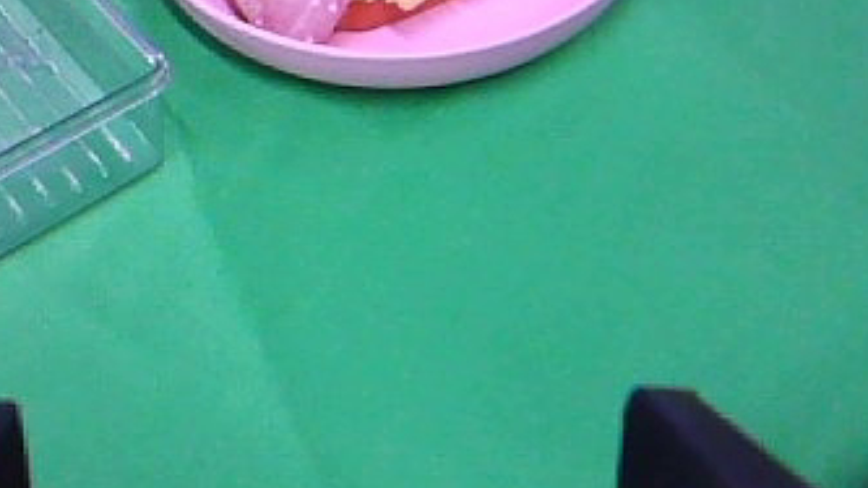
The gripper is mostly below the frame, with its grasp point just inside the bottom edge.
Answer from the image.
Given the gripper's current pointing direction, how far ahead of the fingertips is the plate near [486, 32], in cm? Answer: 37.4
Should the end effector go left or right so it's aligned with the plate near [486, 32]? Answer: right
